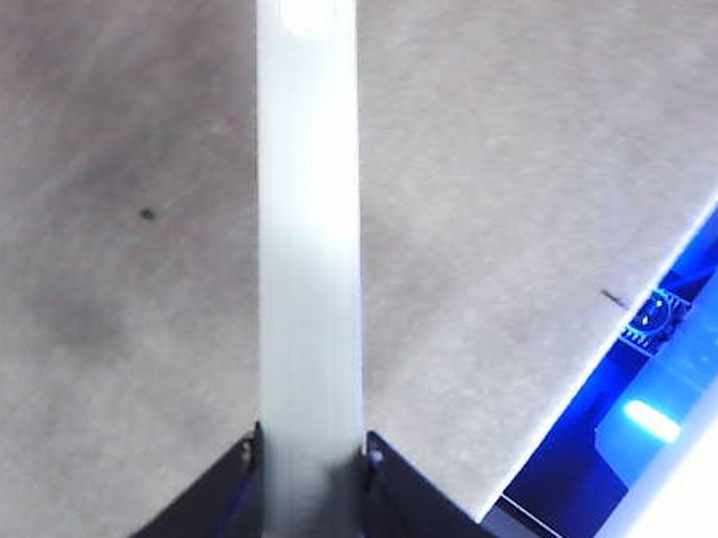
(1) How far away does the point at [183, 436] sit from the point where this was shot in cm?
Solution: 24.5
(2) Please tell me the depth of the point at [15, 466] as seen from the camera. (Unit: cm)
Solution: 24.9
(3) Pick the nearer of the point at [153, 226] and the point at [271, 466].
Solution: point at [271, 466]
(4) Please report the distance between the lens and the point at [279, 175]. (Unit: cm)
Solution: 11.8
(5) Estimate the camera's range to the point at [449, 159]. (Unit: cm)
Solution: 24.4
